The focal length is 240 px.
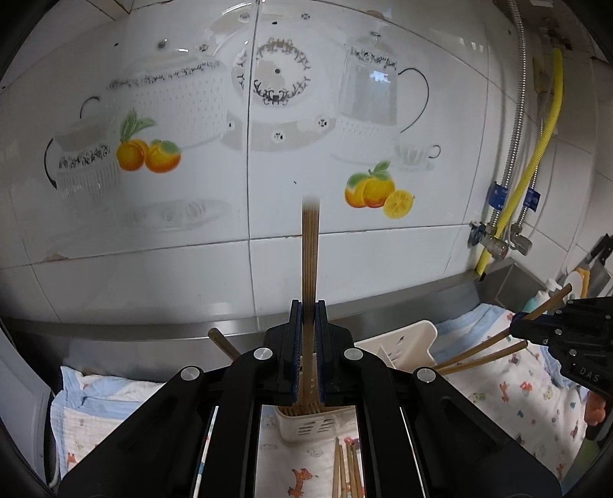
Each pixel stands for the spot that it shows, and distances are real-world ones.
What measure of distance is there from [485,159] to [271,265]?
0.366 meters

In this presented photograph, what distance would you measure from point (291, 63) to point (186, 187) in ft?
0.482

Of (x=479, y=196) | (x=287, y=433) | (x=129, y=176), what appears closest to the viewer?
(x=129, y=176)

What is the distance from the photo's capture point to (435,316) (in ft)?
1.316

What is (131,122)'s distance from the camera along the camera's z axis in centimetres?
14.0

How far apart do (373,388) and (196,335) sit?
25.1cm

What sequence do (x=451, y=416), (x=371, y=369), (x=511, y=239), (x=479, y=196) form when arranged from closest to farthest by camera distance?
(x=451, y=416) < (x=371, y=369) < (x=479, y=196) < (x=511, y=239)

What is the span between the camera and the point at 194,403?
54 millimetres

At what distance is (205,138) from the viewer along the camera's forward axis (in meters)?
0.173

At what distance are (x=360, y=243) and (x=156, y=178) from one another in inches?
9.28

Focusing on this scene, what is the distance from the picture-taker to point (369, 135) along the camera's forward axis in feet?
0.711

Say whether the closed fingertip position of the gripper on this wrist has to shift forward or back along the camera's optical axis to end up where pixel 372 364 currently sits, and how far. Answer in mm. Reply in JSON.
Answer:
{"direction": "back", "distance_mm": 57}

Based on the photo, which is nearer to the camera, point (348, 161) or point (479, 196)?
point (348, 161)

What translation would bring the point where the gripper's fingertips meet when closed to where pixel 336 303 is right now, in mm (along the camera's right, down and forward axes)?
(40, 44, 193)

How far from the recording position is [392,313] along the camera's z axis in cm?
33.9

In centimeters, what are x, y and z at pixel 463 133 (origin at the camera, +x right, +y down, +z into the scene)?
(21.5, -15.8, 24.7)

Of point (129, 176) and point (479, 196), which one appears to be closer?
point (129, 176)

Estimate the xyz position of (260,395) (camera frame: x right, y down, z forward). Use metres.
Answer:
(-0.016, 0.050, 0.067)

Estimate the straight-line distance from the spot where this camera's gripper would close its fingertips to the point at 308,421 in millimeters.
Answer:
126

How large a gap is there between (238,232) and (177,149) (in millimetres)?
102

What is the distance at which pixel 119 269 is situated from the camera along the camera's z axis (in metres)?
0.200

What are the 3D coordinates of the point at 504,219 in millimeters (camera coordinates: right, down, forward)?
(385, -56, 345)

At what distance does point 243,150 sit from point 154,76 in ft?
0.373

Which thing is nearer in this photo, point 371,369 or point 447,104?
point 371,369

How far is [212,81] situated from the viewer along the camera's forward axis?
149mm

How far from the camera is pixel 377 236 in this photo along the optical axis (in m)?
0.287

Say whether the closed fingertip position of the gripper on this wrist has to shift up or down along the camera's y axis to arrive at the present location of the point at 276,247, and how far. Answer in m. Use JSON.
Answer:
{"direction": "up", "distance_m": 0.035}
